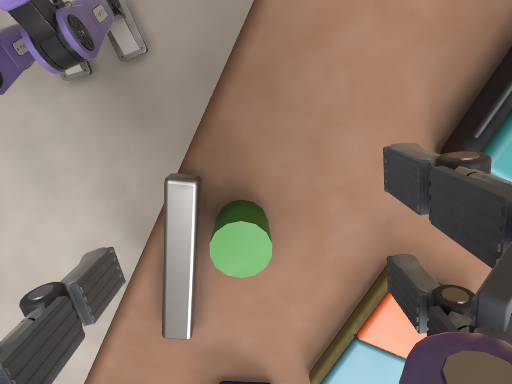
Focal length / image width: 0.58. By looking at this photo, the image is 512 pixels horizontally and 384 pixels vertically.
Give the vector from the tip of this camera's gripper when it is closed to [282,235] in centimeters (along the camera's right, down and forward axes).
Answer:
(3.4, 2.5, 20.2)

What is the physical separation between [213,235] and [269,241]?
53mm

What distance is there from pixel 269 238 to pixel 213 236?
5.2 centimetres

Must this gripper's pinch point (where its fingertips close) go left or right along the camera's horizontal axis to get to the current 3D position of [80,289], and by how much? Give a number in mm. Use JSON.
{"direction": "left", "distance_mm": 66}

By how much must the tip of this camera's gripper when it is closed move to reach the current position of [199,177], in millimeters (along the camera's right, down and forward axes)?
(-56, -40, 169)

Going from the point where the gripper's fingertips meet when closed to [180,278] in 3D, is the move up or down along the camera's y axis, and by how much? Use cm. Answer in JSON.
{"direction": "down", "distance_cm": 7.0}

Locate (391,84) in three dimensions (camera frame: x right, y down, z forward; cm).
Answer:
(13.5, -10.7, 30.0)

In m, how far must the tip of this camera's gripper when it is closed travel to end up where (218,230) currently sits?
0.136

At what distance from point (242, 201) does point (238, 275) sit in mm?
78

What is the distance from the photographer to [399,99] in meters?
0.304

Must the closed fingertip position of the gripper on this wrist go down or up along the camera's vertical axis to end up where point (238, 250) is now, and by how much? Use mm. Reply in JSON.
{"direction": "down", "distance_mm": 30}

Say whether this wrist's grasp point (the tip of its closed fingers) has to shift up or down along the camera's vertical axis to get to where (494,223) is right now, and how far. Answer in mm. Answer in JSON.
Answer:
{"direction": "up", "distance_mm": 18}

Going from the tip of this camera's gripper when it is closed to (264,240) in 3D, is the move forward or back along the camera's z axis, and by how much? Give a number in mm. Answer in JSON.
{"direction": "forward", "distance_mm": 137}

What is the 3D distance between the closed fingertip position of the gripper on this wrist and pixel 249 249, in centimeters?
14.2

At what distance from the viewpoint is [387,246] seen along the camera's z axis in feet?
1.165

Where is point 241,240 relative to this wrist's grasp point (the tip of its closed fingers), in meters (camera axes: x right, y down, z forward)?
(-0.010, 0.020, 0.136)

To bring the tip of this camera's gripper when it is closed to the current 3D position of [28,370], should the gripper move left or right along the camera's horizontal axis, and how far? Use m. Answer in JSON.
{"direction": "left", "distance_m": 0.065}

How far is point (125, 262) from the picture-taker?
4.093 ft

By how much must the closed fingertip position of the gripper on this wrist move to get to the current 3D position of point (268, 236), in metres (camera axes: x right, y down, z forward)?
(0.015, 0.016, 0.136)

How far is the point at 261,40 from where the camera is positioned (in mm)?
284
